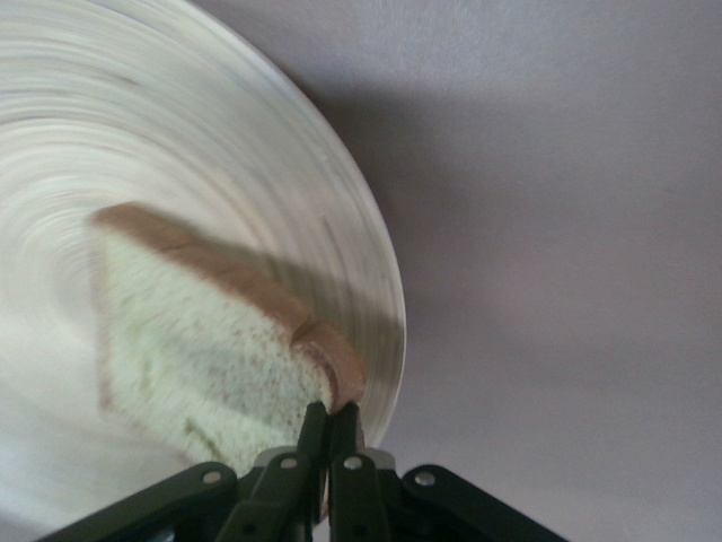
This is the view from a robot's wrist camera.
Is a plate in the frame?
Answer:
yep
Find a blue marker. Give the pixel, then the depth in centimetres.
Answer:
I can't tell, because I don't see any blue marker.
